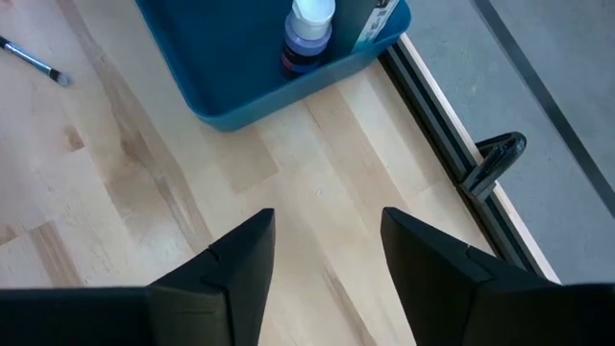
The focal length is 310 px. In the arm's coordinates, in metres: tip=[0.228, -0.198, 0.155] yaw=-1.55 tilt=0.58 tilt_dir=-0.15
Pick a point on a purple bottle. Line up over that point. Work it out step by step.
Purple bottle: at (308, 29)
Going straight down, the gripper lands at: (296, 232)
Error right in the image ~ -0.001 m
Error up in the image ~ 0.127 m
Image right, in the arm's axes = (cos(yaw), sin(yaw)) = (cos(-1.55), sin(-1.55)) = (0.021, -1.000)
Image up, in the arm's axes = (-sin(yaw), cos(yaw)) = (1.000, 0.021)
Move = error right * image right + error up * image up = -0.001 * (0.021, -1.000) + 0.127 * (1.000, 0.021) = (0.127, 0.004) m
Goal = tip + move = (0.228, -0.198) + (0.127, 0.004) = (0.355, -0.194) m
Length of the move = sqrt(0.127**2 + 0.004**2) = 0.127 m
Already lined up (within 0.02 m)? 0.127 >= 0.02, so no
